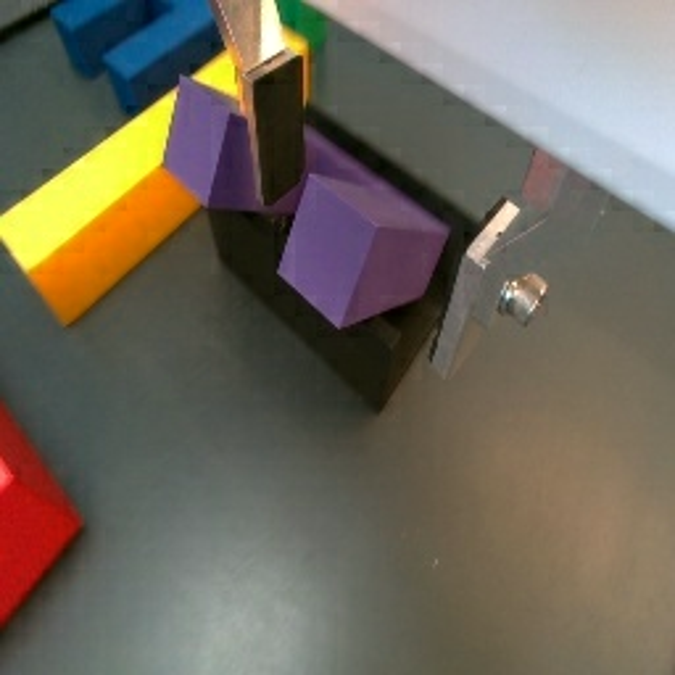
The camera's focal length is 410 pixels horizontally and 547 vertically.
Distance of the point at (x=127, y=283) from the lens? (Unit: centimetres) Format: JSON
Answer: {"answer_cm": 24.1}
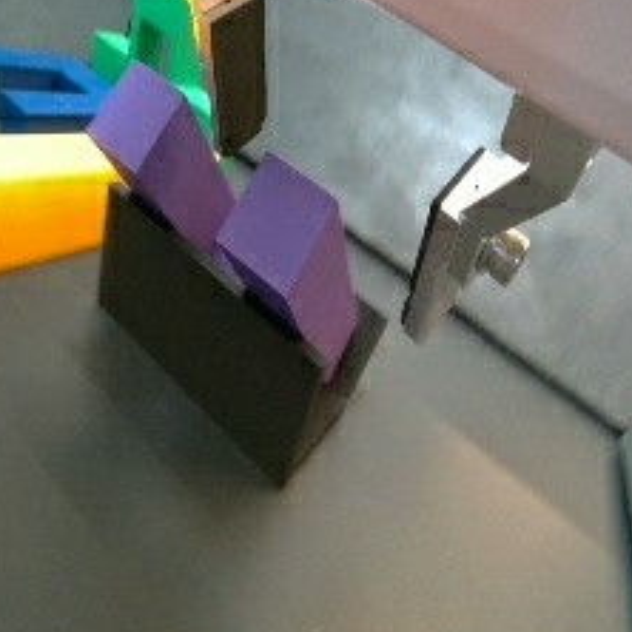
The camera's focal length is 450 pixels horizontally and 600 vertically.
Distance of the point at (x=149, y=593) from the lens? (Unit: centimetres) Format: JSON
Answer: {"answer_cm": 13.6}
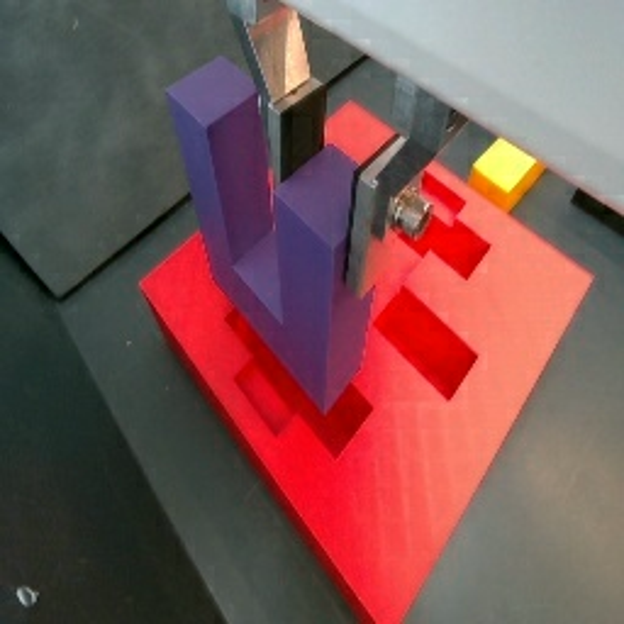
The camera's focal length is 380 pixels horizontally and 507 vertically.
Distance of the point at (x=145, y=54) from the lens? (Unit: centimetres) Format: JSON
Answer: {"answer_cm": 35.3}
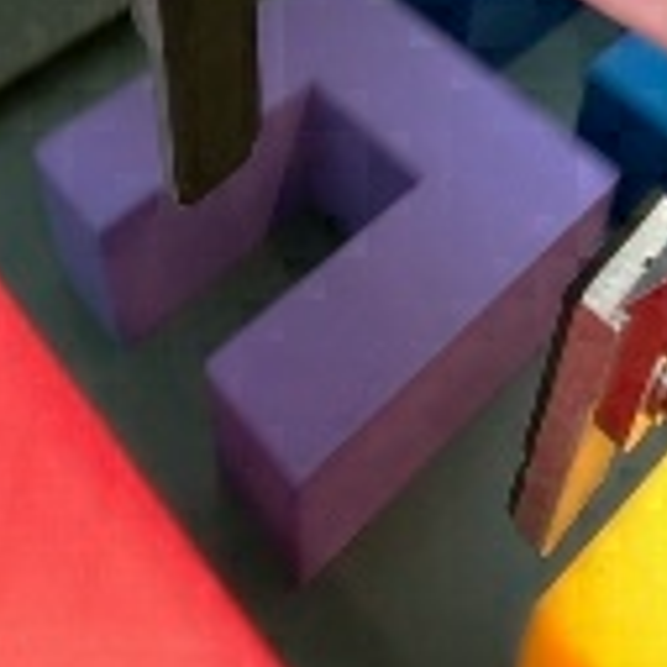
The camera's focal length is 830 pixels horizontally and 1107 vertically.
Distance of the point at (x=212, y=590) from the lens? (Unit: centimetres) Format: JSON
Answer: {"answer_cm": 11.3}
